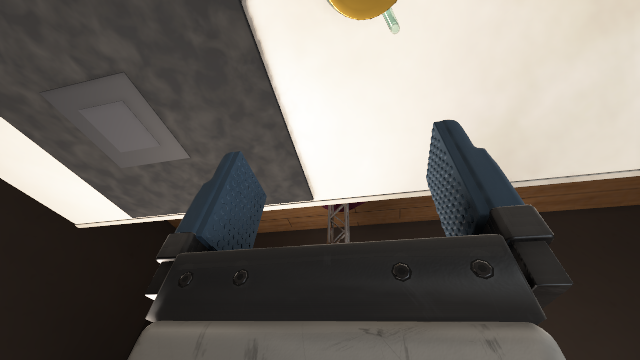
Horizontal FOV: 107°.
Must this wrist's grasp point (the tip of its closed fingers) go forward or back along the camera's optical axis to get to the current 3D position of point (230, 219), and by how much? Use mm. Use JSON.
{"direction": "back", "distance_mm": 21}

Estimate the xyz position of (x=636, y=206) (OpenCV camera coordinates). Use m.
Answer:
(2.385, 0.200, 1.809)

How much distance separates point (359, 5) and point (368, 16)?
13mm

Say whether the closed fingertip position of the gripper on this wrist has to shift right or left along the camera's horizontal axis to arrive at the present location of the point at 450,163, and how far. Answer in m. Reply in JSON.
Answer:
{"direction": "right", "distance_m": 0.041}

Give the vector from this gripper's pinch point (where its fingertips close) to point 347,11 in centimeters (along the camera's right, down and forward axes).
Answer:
(1.7, -15.1, 9.6)

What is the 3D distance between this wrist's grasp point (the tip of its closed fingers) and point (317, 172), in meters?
0.458

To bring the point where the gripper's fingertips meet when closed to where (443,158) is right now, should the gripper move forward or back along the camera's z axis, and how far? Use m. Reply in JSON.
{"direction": "back", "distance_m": 0.031}

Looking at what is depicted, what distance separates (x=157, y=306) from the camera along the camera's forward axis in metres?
0.067

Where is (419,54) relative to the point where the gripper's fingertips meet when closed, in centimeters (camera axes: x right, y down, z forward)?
(15.1, -19.4, 25.5)

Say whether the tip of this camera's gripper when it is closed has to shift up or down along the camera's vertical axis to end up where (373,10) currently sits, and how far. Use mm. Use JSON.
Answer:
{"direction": "up", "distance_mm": 151}

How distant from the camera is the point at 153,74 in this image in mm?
424

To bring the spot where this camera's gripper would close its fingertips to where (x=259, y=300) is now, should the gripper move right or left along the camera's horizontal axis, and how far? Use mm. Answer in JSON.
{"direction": "left", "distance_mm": 24}

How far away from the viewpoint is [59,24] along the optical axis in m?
0.376

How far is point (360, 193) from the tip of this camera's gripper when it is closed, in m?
0.514

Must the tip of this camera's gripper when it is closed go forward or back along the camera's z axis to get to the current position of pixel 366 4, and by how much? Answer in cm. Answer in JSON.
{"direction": "forward", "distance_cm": 9.1}

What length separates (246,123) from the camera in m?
0.486

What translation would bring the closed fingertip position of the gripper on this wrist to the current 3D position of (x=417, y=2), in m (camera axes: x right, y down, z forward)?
(0.129, -0.242, 0.208)

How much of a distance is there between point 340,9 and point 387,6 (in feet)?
0.142

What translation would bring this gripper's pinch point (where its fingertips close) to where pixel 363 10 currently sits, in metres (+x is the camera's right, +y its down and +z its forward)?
(0.032, -0.151, 0.094)
